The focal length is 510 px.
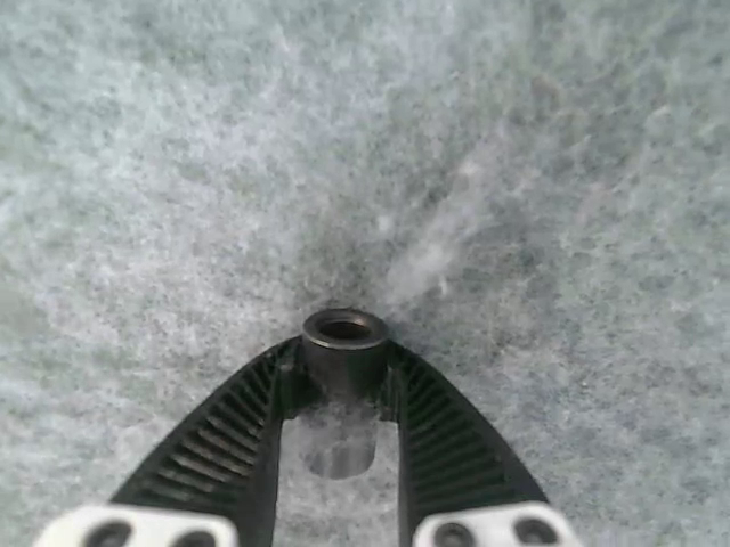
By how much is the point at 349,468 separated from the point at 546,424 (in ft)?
0.162

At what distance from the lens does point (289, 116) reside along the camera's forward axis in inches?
4.00

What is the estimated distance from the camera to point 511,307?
11.5cm

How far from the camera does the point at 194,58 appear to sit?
0.322ft

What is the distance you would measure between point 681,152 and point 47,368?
0.149 meters

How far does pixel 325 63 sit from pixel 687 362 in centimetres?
10.4

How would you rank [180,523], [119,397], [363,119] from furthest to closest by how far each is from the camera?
[119,397] > [363,119] > [180,523]

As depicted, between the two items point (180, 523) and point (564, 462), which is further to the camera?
point (564, 462)

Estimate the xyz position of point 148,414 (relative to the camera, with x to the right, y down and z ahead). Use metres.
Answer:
(-0.056, 0.035, 0.128)

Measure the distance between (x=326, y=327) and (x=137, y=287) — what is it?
4.4 centimetres

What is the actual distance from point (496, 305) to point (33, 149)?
0.337 feet

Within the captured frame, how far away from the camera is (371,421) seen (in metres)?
0.114

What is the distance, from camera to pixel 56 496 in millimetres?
138

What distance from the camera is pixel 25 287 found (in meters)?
0.116

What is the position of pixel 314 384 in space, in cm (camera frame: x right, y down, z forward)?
(-1.3, 2.4, 11.0)

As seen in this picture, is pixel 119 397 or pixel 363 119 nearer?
pixel 363 119

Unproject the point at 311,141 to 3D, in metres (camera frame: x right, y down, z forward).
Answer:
(-0.013, -0.027, 0.103)

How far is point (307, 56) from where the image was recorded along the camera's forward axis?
0.097m

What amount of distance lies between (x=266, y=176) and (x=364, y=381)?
0.047 metres

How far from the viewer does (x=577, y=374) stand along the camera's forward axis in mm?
121

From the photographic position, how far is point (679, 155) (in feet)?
0.333

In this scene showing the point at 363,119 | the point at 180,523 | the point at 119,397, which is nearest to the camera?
the point at 180,523
